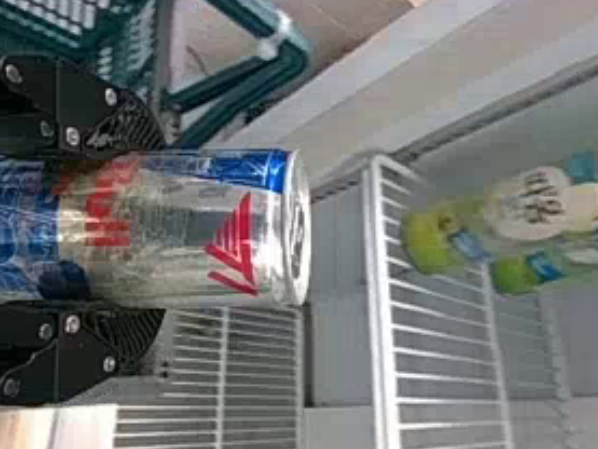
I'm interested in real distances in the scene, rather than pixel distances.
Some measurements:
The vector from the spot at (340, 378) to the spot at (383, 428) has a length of five hundred seventeen millimetres.
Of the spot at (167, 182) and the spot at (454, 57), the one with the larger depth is the spot at (454, 57).
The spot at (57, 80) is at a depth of one hundred twenty-eight millimetres.
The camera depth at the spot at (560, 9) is two hundred fifty-six millimetres.
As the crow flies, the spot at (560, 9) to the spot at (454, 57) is sixty-two millimetres.
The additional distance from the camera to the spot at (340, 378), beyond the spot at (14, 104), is six hundred seventy-four millimetres.
